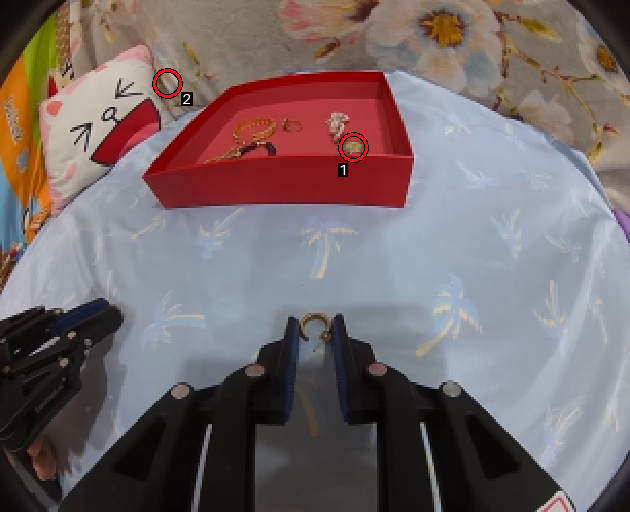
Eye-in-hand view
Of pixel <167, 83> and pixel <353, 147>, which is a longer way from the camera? Pixel <167, 83>.
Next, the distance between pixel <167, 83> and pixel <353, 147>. 58.3 centimetres.
